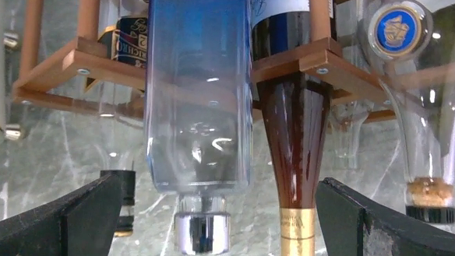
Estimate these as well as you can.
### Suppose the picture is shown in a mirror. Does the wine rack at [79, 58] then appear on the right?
Yes

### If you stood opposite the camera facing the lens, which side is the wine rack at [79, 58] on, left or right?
Right

